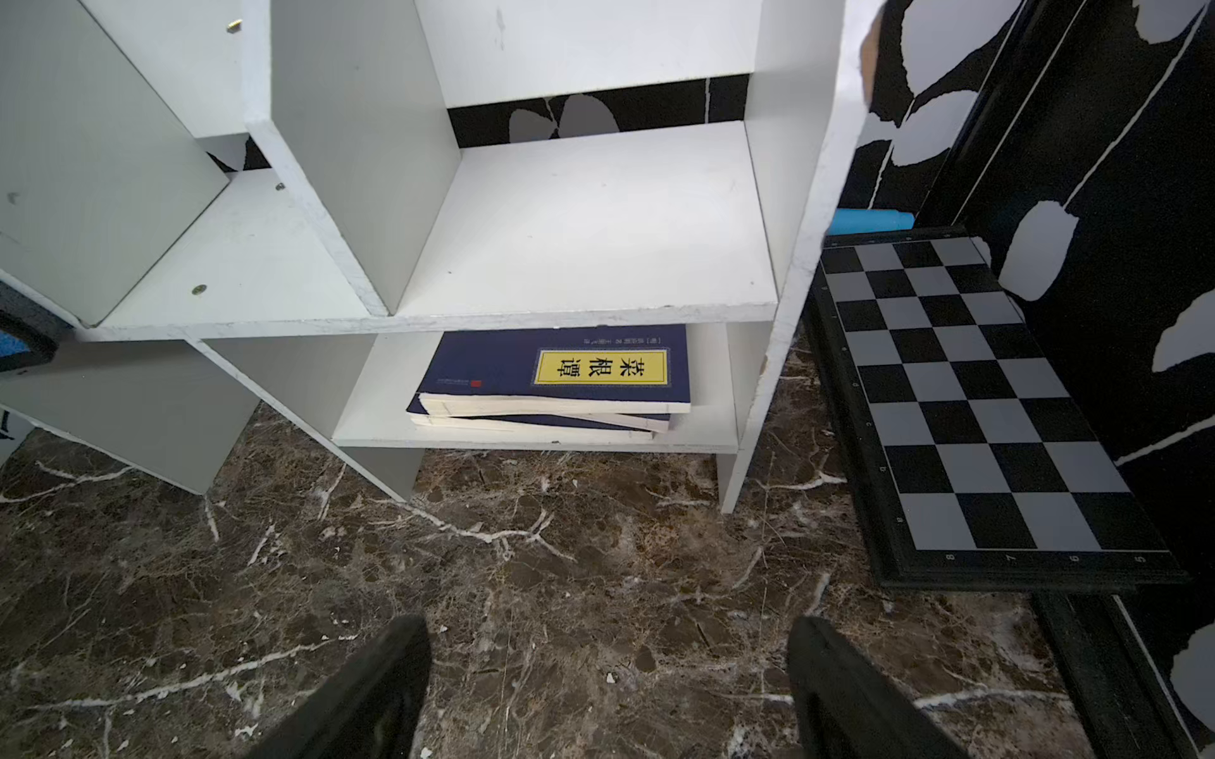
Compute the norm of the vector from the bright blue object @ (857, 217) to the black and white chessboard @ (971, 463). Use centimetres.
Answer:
33.8 cm
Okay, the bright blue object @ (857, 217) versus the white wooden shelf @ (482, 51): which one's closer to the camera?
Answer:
the white wooden shelf
